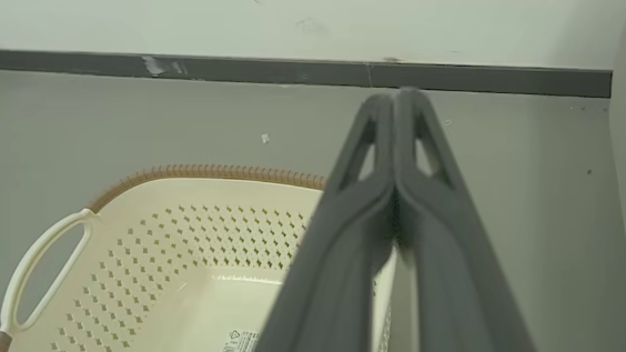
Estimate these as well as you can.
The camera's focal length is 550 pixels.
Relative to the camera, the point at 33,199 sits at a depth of 768 millimeters.
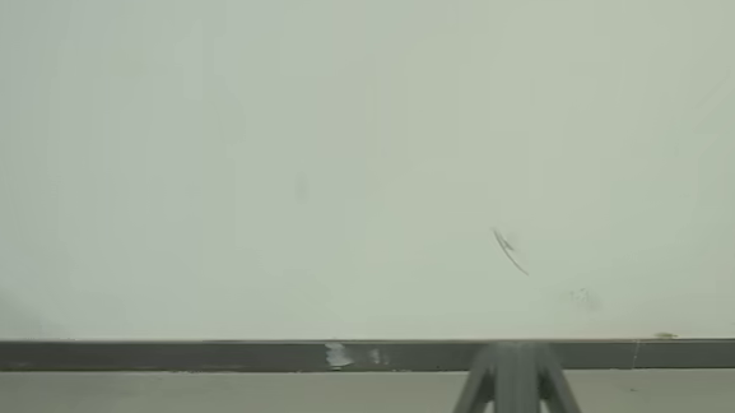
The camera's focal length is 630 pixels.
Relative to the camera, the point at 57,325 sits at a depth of 793 millimeters.
